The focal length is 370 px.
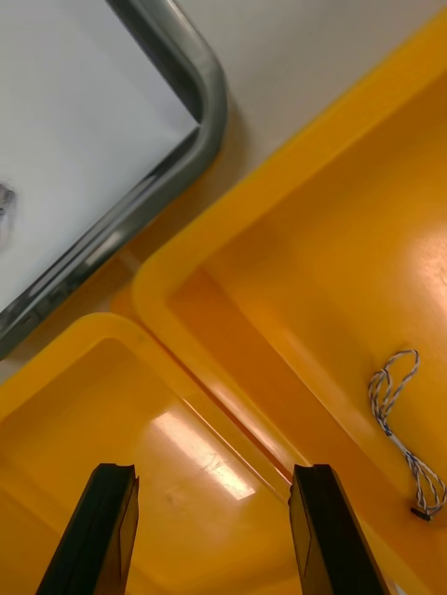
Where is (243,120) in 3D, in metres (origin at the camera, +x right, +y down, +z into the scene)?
(0.015, -0.098, 0.202)

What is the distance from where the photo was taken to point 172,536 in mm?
348

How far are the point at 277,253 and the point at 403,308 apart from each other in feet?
0.286

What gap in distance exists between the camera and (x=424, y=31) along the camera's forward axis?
12.8cm

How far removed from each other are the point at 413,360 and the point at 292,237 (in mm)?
117

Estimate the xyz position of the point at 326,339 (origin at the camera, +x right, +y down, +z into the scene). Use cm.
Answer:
(7.4, 2.9, 24.5)

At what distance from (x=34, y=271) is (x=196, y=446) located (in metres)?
0.183

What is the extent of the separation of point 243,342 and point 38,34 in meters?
0.205

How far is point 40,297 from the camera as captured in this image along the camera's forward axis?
0.234 m

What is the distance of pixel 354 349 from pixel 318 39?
0.181 metres

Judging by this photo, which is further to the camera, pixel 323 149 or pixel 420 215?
pixel 420 215

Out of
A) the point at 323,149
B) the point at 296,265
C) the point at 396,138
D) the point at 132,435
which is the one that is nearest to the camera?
the point at 323,149

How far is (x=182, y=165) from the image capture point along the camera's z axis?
0.189 m

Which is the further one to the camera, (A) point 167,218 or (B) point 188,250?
(A) point 167,218

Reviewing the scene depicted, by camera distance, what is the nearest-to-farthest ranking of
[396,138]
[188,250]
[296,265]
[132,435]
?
1. [188,250]
2. [396,138]
3. [296,265]
4. [132,435]

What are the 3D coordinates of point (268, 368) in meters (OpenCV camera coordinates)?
(0.034, 0.046, 0.234)

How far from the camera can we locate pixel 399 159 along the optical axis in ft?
0.650

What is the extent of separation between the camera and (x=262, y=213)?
0.157 m

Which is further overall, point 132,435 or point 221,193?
point 132,435

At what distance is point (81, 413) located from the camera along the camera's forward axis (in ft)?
0.988

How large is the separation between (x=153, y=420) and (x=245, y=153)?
21.1 centimetres

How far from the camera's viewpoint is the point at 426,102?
0.186 metres

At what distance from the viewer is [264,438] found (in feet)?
0.666
